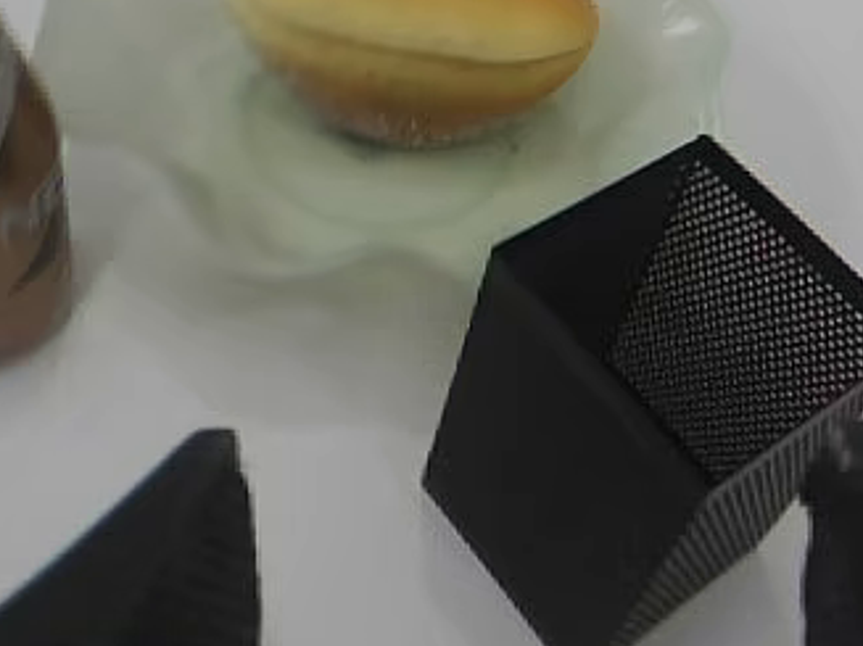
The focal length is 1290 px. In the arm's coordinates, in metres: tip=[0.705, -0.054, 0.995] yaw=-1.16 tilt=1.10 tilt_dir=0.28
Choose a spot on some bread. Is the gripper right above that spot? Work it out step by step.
Bread: pixel (415, 43)
Spot straight below the gripper: below the image
Error right in the image ≈ 0.015 m
Error up in the image ≈ 0.228 m
Image right, in the arm's axes = (cos(yaw), sin(yaw)) = (cos(-1.16), sin(-1.16)) = (0.399, -0.917)
Image up, in the arm's axes = (-sin(yaw), cos(yaw)) = (0.917, 0.399)
Move = error right × image right + error up × image up = 0.015 × (0.399, -0.917) + 0.228 × (0.917, 0.399) = (0.215, 0.077) m
Target = tip + move = (0.705, -0.054) + (0.215, 0.077) = (0.920, 0.023) m
Distance to move = √(0.215² + 0.077²) = 0.228 m
Lined up (within 0.02 m)? 0.228 ≥ 0.02, so no
